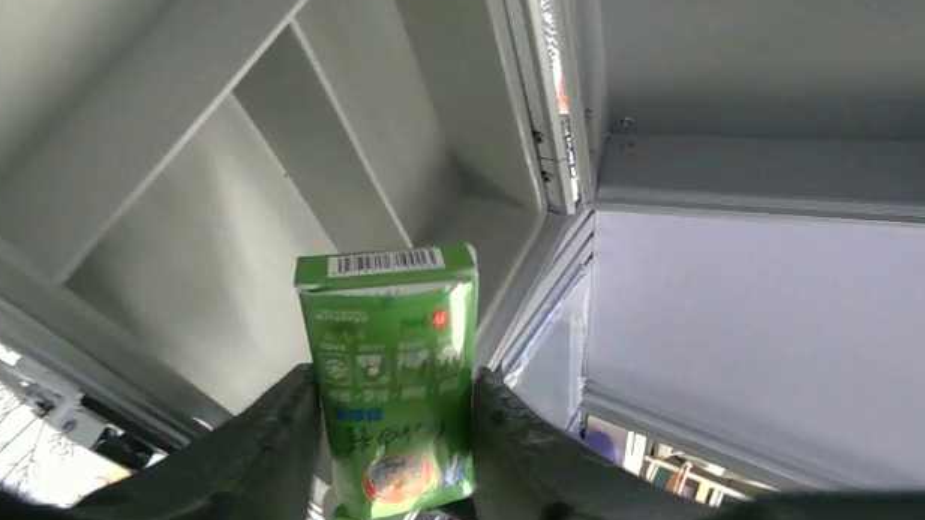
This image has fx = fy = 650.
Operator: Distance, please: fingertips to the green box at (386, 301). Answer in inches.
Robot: The fingertips are 1.4 in from the green box at (386, 301).
